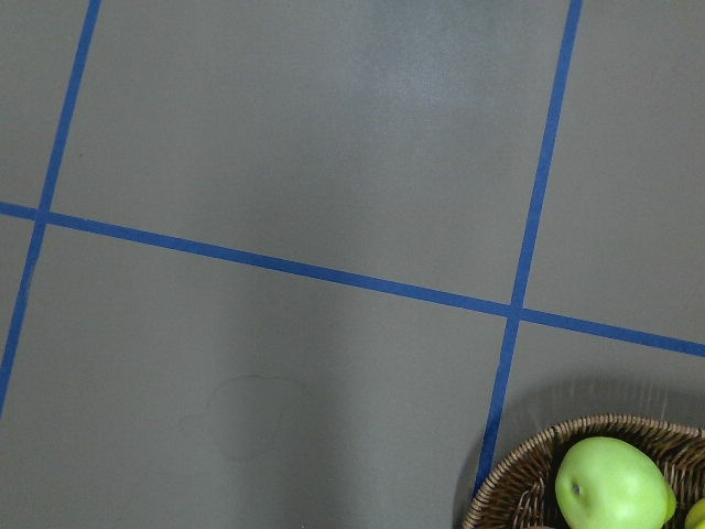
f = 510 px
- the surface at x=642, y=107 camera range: 41.2 cm
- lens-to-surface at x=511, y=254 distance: 41.1 cm
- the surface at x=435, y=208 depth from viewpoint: 41.4 cm
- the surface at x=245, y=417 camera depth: 41.3 cm
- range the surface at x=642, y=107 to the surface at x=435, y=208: 18.7 cm
